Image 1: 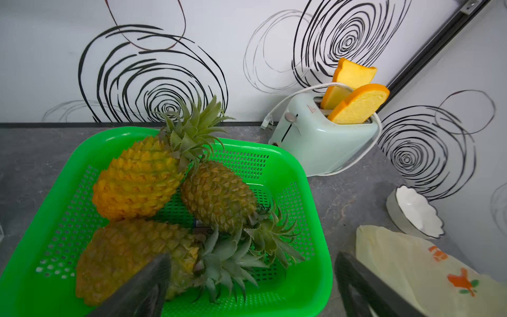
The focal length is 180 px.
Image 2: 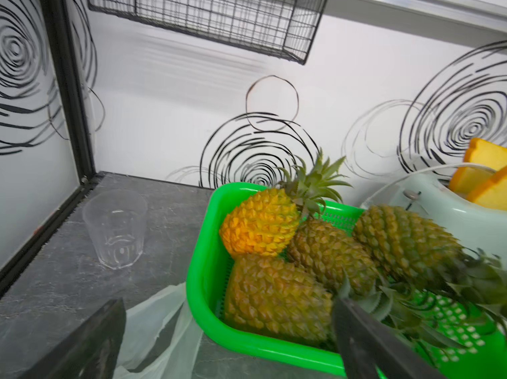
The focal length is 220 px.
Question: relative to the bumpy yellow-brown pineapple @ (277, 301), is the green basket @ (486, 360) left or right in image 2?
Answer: right

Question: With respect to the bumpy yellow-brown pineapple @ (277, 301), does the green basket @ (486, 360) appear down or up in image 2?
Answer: down

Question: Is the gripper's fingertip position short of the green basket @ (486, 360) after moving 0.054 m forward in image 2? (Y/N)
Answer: Y

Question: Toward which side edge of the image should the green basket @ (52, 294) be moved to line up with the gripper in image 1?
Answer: right

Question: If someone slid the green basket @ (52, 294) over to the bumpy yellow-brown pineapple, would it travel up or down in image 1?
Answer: up

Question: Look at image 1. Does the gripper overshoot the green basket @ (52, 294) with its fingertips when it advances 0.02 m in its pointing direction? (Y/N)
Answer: N

